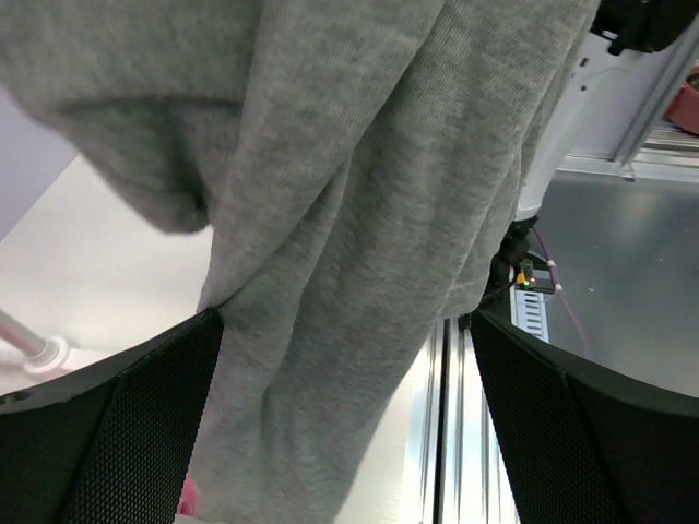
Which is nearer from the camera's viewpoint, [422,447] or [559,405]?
[559,405]

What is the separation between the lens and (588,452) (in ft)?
0.25

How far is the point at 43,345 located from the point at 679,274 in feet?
2.89

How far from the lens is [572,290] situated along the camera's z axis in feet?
2.00

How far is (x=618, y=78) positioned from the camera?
38.6 cm

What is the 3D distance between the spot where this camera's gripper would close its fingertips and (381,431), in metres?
0.39

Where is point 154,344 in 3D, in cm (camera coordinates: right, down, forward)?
(-5.0, 2.0, 10.7)

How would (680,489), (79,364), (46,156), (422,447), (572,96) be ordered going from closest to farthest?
(680,489)
(572,96)
(422,447)
(79,364)
(46,156)

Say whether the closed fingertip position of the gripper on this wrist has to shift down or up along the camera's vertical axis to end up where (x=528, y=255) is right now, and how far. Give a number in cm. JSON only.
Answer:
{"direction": "up", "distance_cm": 3.4}

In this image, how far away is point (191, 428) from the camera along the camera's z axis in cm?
12.2

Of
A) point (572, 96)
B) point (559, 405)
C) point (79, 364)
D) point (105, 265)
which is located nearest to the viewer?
point (559, 405)

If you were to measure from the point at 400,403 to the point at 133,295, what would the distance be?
1.368 ft

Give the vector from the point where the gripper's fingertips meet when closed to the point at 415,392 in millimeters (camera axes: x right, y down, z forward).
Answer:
(82, 138, 378)

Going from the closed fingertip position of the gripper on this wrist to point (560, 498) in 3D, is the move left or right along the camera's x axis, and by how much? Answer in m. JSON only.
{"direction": "right", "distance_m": 0.045}

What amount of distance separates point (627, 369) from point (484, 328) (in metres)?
0.52

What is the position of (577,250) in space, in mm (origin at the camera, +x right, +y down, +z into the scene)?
(349, -24, 652)

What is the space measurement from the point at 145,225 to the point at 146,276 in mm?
113

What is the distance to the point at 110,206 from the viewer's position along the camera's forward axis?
747 millimetres

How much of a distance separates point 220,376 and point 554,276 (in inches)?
22.69

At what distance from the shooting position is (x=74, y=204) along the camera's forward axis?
752mm

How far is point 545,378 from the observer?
0.305 ft

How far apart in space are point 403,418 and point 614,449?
1.530ft

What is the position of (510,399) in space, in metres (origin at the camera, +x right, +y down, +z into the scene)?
(0.042, 0.035, 0.113)

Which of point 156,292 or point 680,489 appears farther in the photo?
point 156,292

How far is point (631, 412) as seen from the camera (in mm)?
65

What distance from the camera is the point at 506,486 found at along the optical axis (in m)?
0.46

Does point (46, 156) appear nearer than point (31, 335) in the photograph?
No
